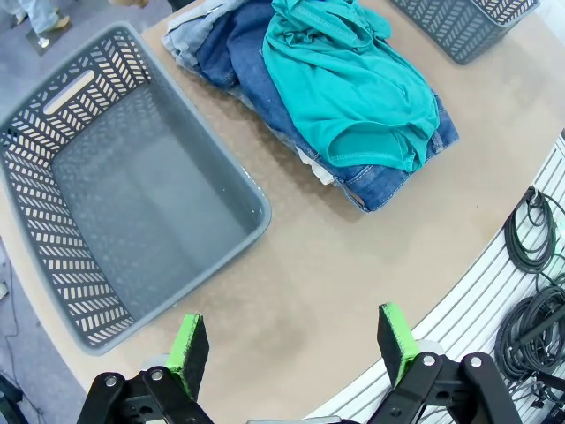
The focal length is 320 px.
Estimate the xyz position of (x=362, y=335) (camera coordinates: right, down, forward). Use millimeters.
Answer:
(101, 151, 368)

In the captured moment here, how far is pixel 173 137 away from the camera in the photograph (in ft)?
1.308

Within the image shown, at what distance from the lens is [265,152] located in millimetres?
403

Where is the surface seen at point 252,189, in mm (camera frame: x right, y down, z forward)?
(-24, -20, 266)

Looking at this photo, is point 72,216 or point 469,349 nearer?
point 72,216

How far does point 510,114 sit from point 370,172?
0.349m

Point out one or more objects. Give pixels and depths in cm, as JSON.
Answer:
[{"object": "table", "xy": [335, 266], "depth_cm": 38.2}]

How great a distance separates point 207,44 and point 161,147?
0.147 metres

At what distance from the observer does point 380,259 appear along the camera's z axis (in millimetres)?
385

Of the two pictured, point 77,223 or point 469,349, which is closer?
point 77,223

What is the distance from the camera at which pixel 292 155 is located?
15.89 inches

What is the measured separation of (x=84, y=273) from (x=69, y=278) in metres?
0.036

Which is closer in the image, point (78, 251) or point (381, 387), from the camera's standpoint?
point (78, 251)

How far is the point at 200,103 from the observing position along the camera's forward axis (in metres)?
0.412

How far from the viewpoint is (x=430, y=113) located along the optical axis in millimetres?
321

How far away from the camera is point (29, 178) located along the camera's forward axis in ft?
1.017

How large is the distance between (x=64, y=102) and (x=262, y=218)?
31.0 cm

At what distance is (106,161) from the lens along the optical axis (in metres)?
0.390
